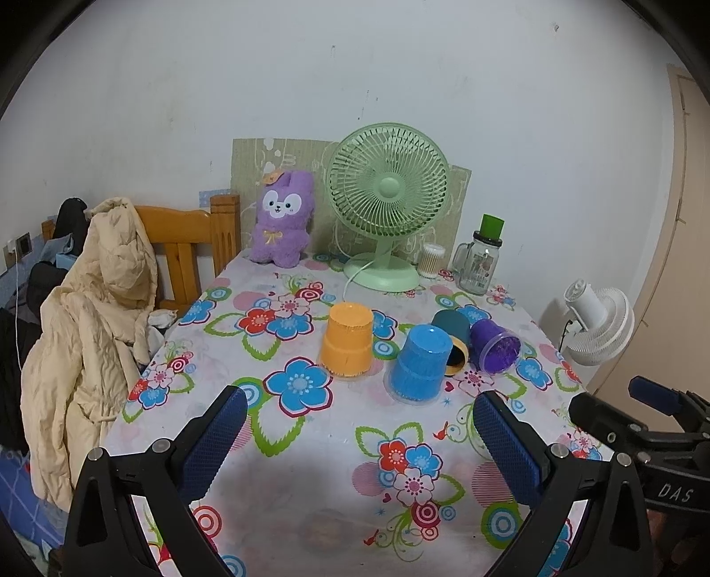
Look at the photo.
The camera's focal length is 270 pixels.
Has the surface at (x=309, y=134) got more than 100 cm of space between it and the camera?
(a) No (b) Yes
a
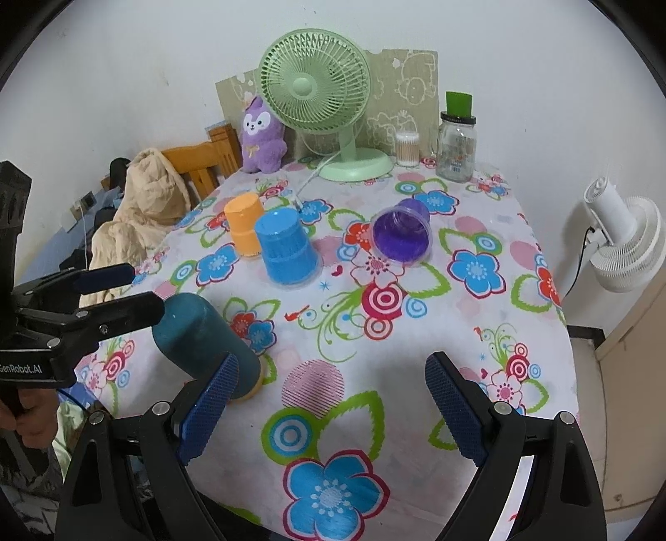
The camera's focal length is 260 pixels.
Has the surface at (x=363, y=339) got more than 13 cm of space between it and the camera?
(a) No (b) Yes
b
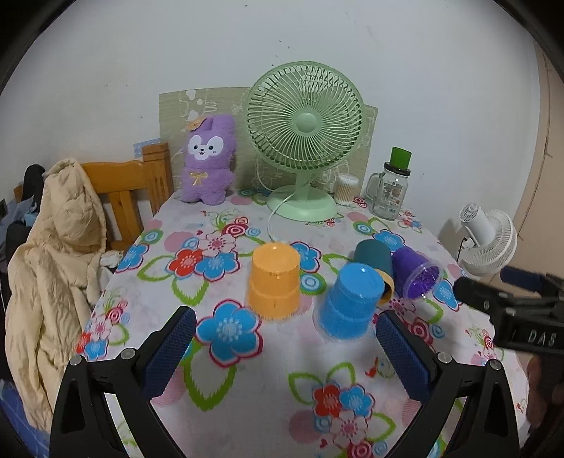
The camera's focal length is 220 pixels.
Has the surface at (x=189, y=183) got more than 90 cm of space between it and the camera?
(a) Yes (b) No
b
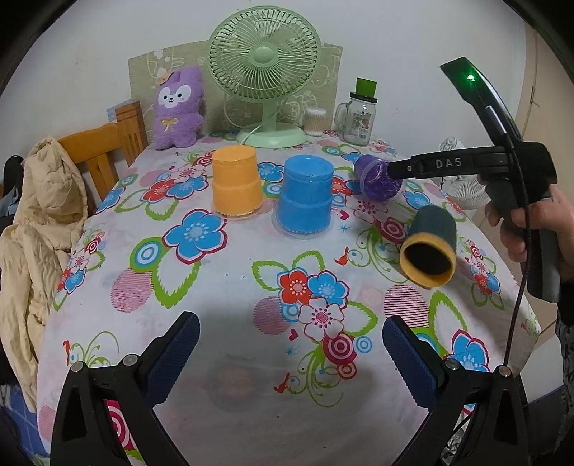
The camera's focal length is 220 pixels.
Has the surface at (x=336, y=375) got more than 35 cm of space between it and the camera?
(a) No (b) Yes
a
